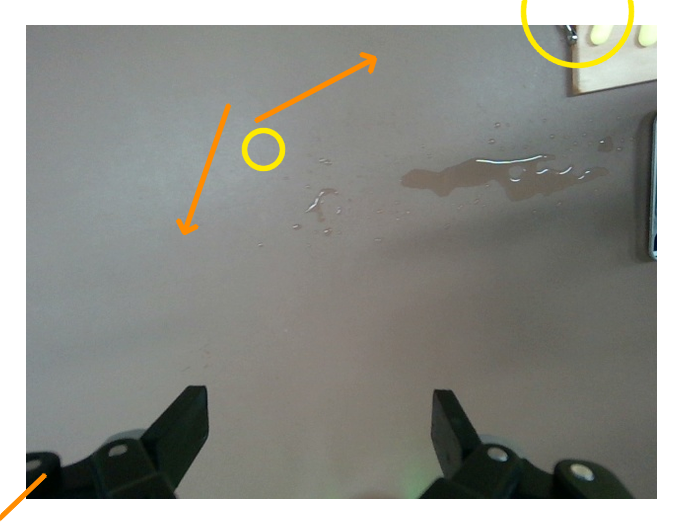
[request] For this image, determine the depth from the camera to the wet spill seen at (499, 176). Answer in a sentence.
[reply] The depth of the wet spill seen at (499, 176) is 51.2 centimetres.
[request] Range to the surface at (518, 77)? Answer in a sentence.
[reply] The distance between the camera and the surface at (518, 77) comes out to 47.9 centimetres.
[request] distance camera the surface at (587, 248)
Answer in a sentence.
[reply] Seen from the camera, the surface at (587, 248) lies at a depth of 54.0 centimetres.
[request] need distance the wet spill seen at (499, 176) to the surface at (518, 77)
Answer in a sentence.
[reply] The distance of the wet spill seen at (499, 176) from the surface at (518, 77) is about 12.2 centimetres.
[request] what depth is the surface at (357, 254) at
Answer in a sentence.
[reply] The surface at (357, 254) appears at a camera distance of 54.1 centimetres.
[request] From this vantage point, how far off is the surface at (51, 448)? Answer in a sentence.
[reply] The distance between the lens and the surface at (51, 448) is 62.9 centimetres.
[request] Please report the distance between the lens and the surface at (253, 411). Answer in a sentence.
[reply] Looking through the camera, the surface at (253, 411) is about 61.2 centimetres away.
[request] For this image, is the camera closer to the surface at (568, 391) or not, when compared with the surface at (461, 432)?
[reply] no
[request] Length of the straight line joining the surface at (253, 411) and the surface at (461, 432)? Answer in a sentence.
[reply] From the surface at (253, 411) to the surface at (461, 432) it is 55.8 centimetres.
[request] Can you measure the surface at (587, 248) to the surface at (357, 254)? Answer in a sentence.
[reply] Measured point to point, the surface at (587, 248) and the surface at (357, 254) are 32.7 centimetres apart.
